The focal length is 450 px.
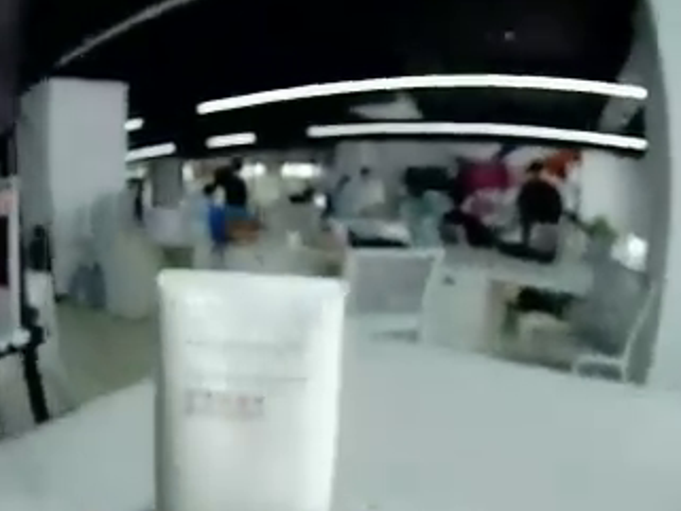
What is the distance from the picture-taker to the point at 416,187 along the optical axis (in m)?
4.76

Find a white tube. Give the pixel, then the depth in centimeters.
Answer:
[245, 505], 9.0 centimeters

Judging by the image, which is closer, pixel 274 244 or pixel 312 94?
pixel 274 244

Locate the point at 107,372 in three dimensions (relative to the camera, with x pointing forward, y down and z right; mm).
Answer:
(2504, 726, -1462)

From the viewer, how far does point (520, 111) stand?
4.46 meters

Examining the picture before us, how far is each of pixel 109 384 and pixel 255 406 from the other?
2.69 meters

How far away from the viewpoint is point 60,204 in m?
3.72

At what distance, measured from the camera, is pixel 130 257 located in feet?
11.76

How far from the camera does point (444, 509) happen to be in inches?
17.43

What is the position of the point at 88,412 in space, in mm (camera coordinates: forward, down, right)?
(603, 247, -396)

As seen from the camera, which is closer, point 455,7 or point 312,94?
point 455,7

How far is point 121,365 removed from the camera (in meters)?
2.64

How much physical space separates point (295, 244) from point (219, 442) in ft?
9.07

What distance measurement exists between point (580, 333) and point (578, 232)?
1.78 metres

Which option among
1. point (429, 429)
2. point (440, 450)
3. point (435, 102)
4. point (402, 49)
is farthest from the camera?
point (435, 102)

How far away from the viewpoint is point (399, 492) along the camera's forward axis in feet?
1.56

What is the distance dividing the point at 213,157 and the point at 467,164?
2887mm

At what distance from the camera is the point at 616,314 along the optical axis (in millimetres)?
1758
